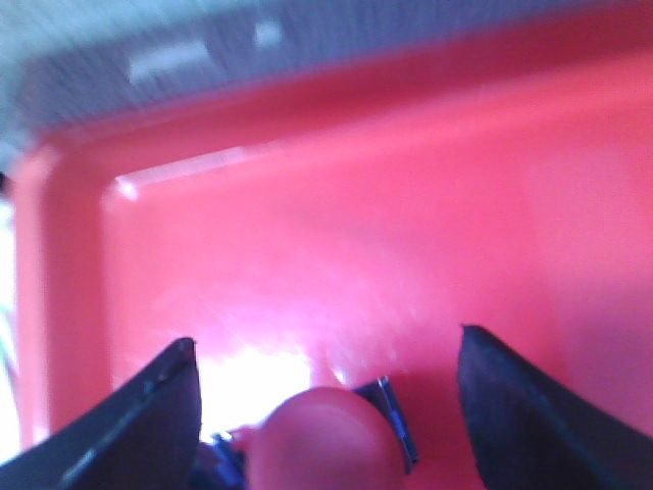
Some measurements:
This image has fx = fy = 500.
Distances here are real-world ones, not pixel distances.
As the crow flies, the point at (353,104) to the point at (18,249) is 0.148 meters.
Of the point at (208,274) and the point at (595,431), the one farther from the camera is the point at (208,274).
The z-distance from the camera to the point at (462,225) is 0.211 meters.
The estimated depth of the point at (633,231) from the camera is 0.198 meters.
The z-distance from the camera to the point at (18,249) is 0.205 meters.
The distance from the camera to the point at (353,104) is 0.209 meters.
From the lens, the point at (372,164) is about 0.224 meters away.
